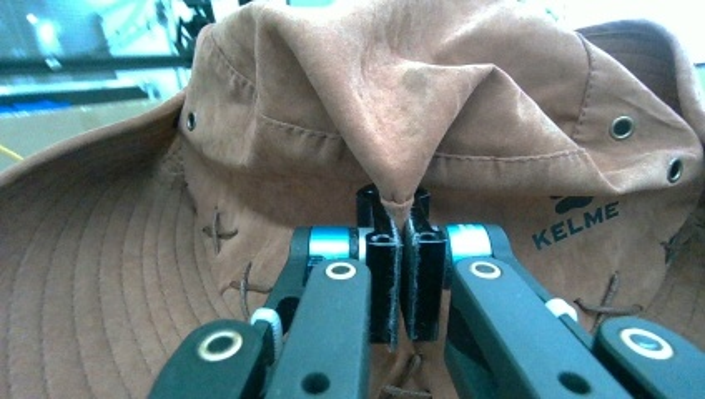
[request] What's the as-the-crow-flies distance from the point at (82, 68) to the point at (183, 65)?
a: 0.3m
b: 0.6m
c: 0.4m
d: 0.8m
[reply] a
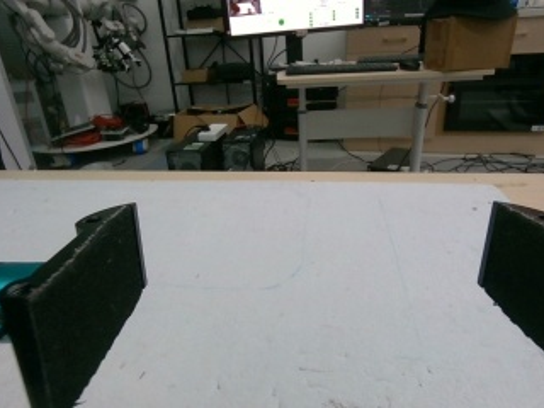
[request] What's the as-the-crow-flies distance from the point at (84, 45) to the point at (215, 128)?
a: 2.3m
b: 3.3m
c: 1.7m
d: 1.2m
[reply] c
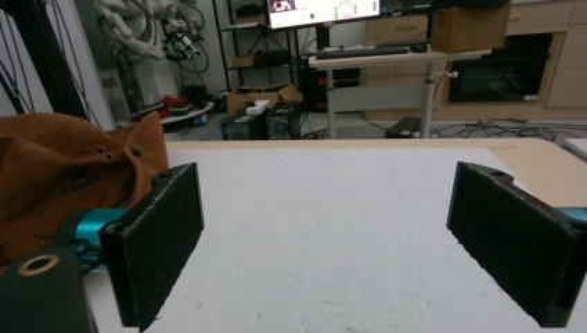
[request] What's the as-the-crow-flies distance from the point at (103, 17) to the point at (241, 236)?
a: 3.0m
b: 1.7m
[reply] a
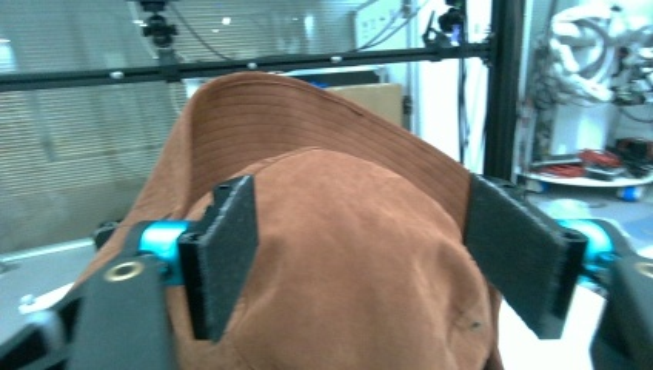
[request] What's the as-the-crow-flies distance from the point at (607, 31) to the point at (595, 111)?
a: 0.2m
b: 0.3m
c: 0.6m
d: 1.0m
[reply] c
